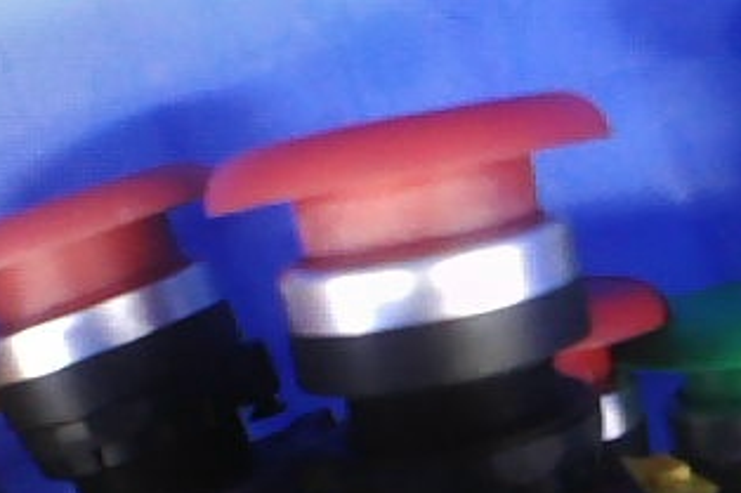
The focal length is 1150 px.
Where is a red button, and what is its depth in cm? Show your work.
Location: (67, 255)
Endpoints: (44, 202), (79, 308)
Span in pixels = sqrt((79 - 44)^2 + (308 - 202)^2) = 112 px
True span ≈ 1.3 cm
Depth = focal length * true span / span in pixels = 1150 * 1.3 / 112 = 13.3 cm
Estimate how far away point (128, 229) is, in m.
0.131
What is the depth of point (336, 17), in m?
0.159
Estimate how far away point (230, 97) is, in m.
0.157
